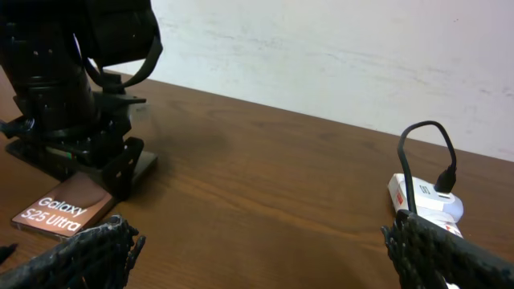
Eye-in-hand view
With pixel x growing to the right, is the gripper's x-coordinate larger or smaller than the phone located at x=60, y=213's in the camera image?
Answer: larger
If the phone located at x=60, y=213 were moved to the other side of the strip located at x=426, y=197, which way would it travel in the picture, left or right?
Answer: right
